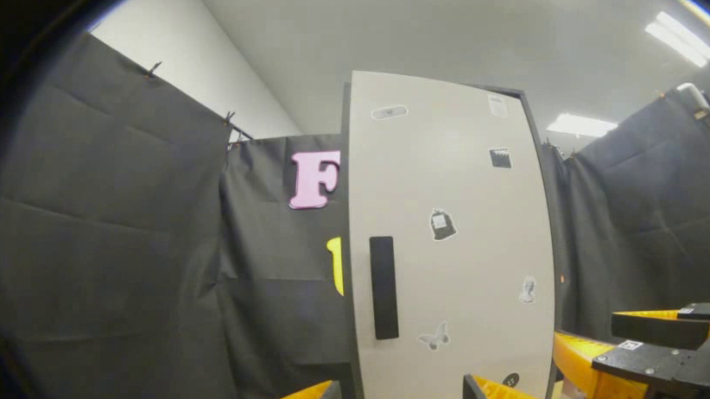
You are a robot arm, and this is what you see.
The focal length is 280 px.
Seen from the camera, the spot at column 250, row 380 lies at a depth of 907 millimetres.
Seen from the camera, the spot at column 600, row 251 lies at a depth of 841 millimetres.
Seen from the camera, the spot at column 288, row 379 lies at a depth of 911 millimetres.
